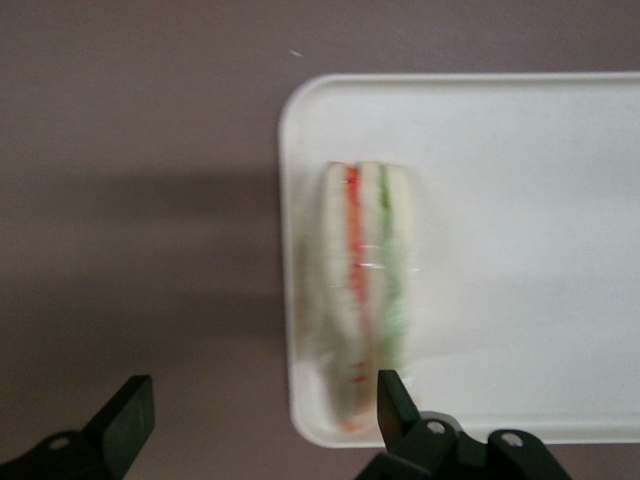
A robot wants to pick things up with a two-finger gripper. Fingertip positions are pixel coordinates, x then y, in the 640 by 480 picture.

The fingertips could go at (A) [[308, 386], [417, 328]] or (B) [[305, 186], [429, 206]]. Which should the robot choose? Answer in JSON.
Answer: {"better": "A", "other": "slips"}

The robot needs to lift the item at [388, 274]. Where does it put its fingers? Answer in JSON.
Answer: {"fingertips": [[294, 293], [418, 305]]}

